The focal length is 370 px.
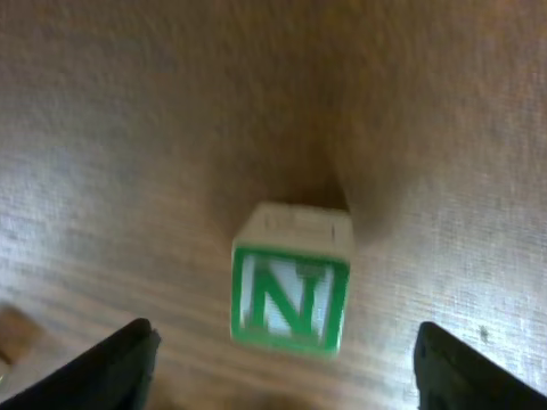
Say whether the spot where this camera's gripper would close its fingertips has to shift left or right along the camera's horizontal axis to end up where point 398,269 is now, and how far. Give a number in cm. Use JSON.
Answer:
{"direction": "right", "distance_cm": 3.8}

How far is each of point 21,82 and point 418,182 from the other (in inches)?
5.17

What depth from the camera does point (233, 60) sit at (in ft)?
0.353

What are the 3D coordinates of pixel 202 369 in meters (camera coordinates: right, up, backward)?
(-0.028, -0.066, -0.148)

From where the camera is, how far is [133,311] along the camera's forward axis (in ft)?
0.475

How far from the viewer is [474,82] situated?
3.85 inches

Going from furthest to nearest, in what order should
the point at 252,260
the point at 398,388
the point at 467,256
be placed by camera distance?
the point at 398,388
the point at 467,256
the point at 252,260

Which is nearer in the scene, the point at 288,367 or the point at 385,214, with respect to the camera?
the point at 385,214

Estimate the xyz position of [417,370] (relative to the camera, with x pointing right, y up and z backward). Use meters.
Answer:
(0.037, -0.042, -0.093)

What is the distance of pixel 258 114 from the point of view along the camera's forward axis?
111mm

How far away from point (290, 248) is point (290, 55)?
5.5 centimetres

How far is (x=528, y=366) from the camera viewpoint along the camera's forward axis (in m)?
0.121

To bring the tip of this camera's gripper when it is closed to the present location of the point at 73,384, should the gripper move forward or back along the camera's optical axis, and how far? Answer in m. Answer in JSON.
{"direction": "back", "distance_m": 0.032}

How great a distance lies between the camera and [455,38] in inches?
3.76

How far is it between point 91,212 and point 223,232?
49mm

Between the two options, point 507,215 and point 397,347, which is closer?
point 507,215

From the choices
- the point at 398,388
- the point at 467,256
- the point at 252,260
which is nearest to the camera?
the point at 252,260

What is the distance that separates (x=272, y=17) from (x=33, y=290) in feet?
0.456

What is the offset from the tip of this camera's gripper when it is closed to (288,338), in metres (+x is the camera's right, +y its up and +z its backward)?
(0.002, -0.001, -0.003)

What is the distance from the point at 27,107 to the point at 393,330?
14.5 cm

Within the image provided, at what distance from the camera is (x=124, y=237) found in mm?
134

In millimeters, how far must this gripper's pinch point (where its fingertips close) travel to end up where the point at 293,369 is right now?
53

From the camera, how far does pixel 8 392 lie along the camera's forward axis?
17.4 cm

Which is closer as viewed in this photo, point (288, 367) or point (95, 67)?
point (95, 67)

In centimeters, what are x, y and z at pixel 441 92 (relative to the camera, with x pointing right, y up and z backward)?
(4.6, 3.1, -10.0)

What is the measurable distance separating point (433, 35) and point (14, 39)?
0.127m

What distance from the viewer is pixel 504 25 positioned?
9.2 centimetres
